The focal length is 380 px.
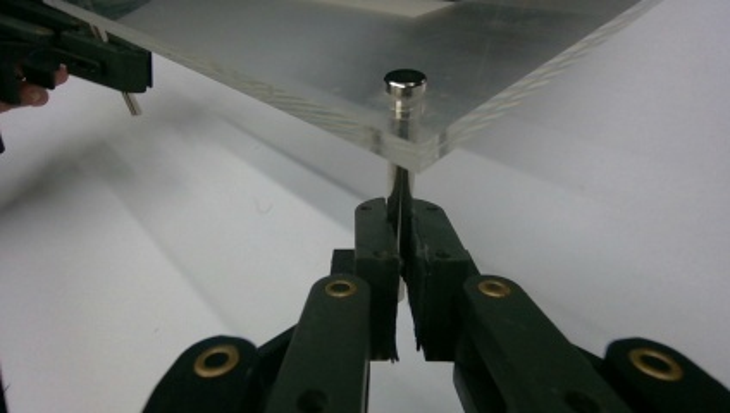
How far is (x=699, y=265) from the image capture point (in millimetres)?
134

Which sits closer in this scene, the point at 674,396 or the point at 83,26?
the point at 674,396

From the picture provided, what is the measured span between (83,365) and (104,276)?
0.050 m

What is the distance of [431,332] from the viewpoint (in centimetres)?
7.4

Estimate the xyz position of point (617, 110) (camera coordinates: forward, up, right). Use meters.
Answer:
(0.187, 0.048, 0.127)

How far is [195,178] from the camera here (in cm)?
23.9

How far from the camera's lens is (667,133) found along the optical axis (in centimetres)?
17.2

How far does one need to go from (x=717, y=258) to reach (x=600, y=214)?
0.039 meters

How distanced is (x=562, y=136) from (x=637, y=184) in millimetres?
41

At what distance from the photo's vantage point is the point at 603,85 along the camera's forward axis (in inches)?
7.89

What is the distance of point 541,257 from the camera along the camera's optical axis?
150 millimetres

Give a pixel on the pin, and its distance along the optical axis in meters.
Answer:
[405, 104], 0.083 meters

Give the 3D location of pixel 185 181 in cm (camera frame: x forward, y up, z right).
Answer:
(23.9, 1.6, -11.5)

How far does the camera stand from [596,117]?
0.615 feet

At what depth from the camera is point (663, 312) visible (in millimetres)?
128

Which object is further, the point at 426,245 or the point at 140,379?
the point at 140,379

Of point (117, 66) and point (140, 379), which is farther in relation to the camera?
point (117, 66)

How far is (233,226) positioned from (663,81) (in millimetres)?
238
